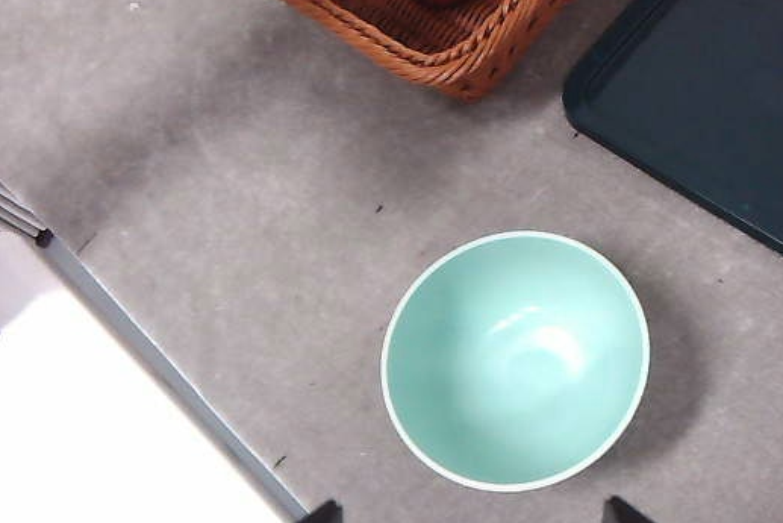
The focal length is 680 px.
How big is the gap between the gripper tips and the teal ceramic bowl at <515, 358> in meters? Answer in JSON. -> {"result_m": 0.238}
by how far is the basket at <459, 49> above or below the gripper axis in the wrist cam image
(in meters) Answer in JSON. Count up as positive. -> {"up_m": 0.092}
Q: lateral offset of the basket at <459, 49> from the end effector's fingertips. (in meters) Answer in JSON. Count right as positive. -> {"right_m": -0.005}
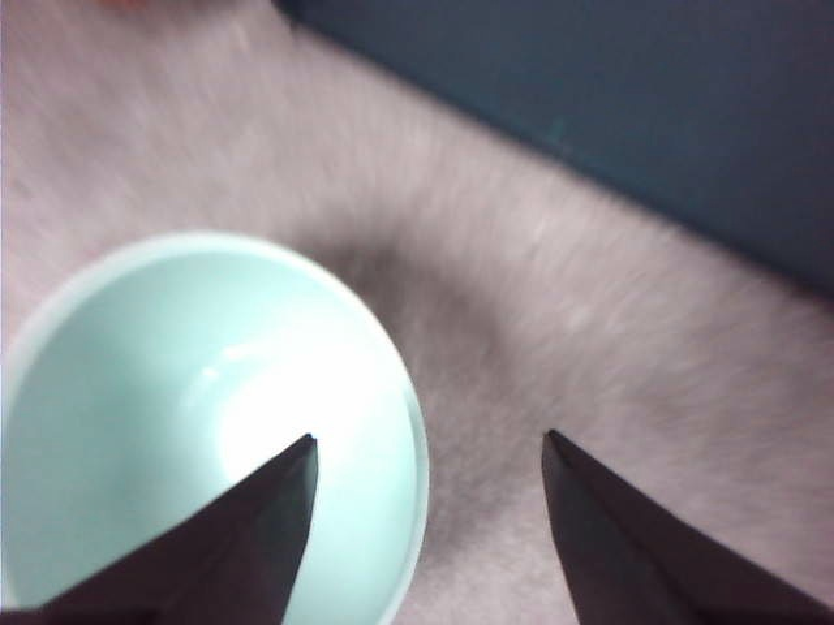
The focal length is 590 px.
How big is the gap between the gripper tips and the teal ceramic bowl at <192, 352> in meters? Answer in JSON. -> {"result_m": 0.105}
